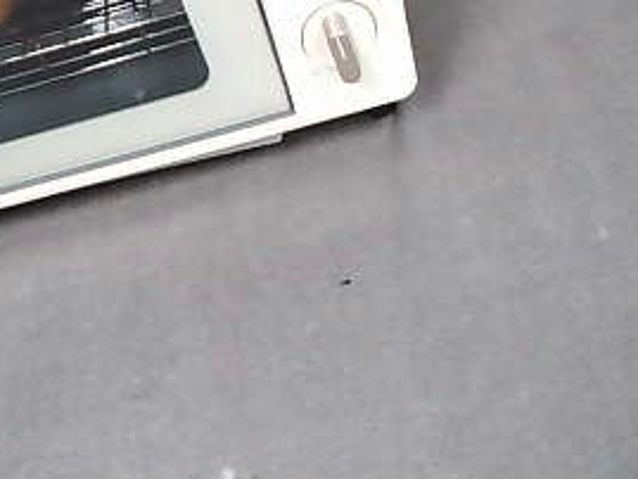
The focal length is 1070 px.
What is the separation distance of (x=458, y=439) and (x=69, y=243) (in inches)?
9.72

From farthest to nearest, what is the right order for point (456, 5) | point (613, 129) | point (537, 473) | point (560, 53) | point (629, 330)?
point (456, 5) → point (560, 53) → point (613, 129) → point (629, 330) → point (537, 473)

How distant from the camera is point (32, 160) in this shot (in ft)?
1.841

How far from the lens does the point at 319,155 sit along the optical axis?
0.587 metres

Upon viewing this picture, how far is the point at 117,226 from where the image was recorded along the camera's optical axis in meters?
0.582

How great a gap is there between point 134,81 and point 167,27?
37 millimetres

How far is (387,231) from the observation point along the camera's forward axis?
54.2 cm

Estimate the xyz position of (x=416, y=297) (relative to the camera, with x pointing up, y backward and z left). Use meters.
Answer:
(-0.028, -0.511, -0.046)

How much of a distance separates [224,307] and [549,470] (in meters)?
0.178

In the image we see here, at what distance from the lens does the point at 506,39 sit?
61.7 centimetres

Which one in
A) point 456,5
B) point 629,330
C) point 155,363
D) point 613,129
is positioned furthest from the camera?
point 456,5

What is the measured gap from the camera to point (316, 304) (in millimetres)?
520

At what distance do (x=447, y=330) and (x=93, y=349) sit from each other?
0.575 feet

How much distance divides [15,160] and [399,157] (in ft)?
0.668

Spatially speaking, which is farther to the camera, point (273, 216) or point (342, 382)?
point (273, 216)

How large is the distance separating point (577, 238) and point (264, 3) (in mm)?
184

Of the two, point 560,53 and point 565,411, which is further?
point 560,53

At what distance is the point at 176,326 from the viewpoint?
52.8 cm

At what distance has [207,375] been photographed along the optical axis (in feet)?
1.656

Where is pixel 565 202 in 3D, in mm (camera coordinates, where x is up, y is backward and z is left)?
(17, -532, -119)

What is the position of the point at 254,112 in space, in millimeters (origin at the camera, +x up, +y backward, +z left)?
(66, -560, 34)

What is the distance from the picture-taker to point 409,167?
568 millimetres

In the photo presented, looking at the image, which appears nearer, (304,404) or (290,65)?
(304,404)
